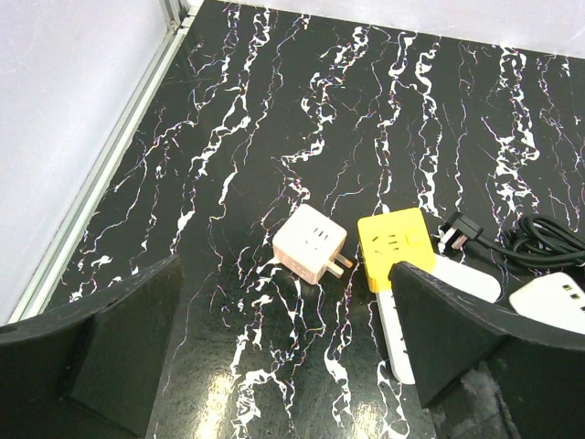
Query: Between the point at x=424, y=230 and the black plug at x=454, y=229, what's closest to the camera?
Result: the point at x=424, y=230
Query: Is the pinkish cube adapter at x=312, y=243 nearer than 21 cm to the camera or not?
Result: nope
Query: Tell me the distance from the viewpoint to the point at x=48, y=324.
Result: 7.8 cm
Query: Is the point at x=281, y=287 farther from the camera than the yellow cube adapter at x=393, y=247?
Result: yep
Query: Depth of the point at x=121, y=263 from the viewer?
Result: 40.3 cm
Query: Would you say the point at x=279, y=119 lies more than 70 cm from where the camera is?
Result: nope
